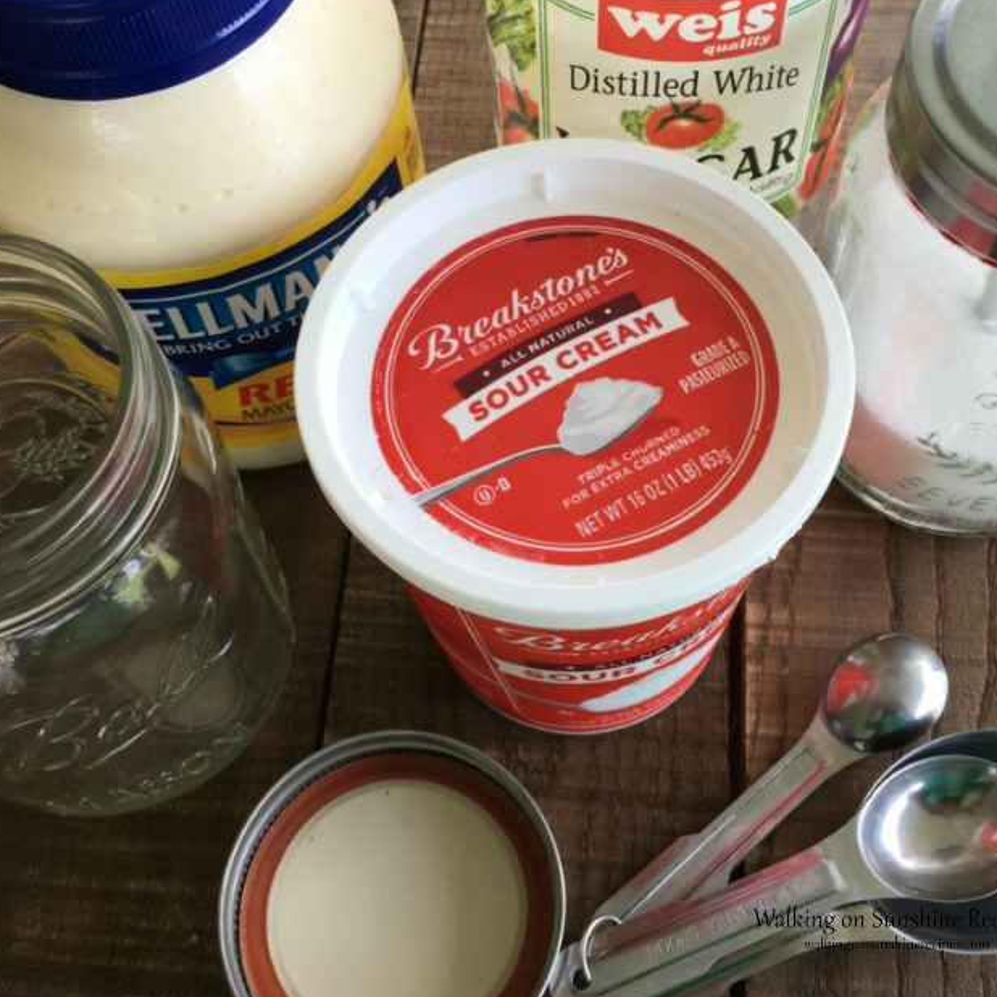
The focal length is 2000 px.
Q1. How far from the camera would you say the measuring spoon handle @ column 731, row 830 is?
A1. About 48.2 centimeters from the camera.

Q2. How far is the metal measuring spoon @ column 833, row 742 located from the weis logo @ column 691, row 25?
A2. 17.5 centimeters or so.

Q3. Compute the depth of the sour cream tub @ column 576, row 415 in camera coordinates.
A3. Approximately 44.1 centimeters.

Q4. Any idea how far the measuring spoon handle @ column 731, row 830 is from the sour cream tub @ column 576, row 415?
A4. Looks like 11.4 centimeters.

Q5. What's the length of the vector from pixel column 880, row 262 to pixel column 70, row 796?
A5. My estimate is 23.7 centimeters.

